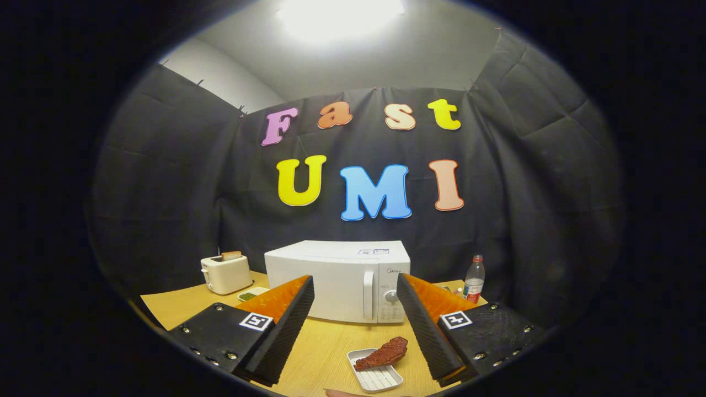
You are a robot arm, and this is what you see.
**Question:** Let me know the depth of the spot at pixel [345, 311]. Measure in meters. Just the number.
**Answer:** 0.416

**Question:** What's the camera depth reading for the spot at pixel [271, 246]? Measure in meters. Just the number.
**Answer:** 0.919

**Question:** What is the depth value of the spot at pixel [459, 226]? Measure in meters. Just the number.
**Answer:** 0.791

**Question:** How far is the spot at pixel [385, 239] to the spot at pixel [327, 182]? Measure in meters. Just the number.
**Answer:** 0.450

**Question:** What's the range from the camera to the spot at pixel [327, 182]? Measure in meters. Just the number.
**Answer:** 0.939

